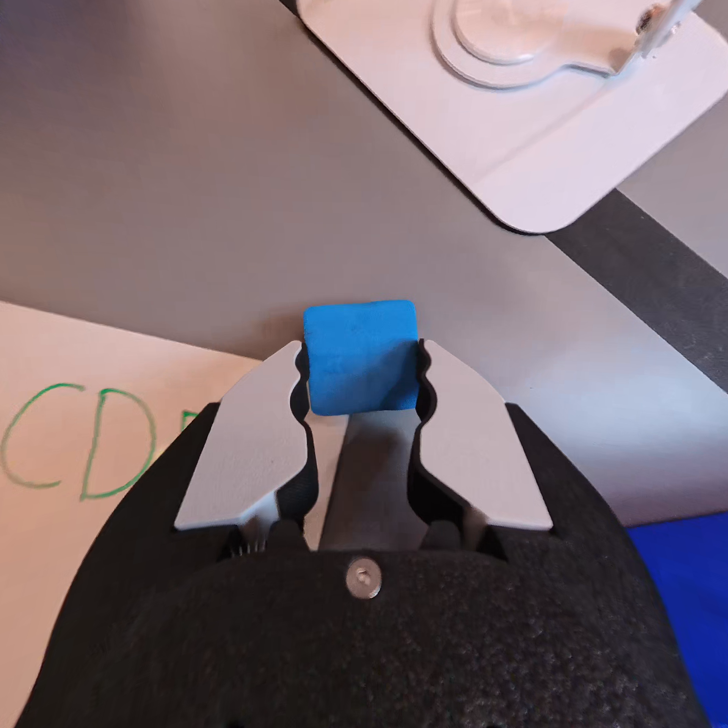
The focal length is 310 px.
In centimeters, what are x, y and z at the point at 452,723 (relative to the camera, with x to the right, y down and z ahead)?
(1.1, 4.3, 3.7)

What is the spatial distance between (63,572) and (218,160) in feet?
0.813

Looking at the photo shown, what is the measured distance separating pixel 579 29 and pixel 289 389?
259mm

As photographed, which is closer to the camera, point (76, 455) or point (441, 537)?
point (441, 537)

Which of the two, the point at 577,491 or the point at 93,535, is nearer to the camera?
the point at 577,491

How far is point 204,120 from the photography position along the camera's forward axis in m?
0.192

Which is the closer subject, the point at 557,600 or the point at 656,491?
the point at 557,600

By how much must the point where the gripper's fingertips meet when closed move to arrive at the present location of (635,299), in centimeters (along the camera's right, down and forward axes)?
(14.6, -2.6, 2.0)

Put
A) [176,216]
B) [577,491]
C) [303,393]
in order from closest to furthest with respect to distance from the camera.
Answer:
[577,491]
[303,393]
[176,216]

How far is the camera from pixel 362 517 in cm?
15.9

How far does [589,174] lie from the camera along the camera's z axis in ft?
0.557

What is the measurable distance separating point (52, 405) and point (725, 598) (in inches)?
12.19

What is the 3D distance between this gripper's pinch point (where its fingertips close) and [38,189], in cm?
23.3

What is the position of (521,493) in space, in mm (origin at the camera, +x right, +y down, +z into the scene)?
(34, 28, 67)

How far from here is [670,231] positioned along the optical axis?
0.549 feet

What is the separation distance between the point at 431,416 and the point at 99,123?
27.5 centimetres

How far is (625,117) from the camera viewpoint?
172 mm

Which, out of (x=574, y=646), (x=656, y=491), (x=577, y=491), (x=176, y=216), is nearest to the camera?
(x=574, y=646)

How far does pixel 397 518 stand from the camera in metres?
0.158

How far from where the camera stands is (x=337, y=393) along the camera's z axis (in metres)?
0.134

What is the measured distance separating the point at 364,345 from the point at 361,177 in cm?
11.3

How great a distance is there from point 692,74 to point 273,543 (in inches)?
12.02

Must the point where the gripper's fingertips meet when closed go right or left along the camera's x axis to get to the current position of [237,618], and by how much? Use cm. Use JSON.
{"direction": "left", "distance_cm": 1.8}

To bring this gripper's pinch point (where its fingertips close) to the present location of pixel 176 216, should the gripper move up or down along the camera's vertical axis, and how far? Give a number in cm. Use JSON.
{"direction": "up", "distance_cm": 8.1}

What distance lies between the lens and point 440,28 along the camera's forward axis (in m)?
0.180

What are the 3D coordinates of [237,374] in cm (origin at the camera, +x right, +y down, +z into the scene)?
(-7.1, 0.6, 17.1)

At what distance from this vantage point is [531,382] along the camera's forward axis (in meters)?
0.162
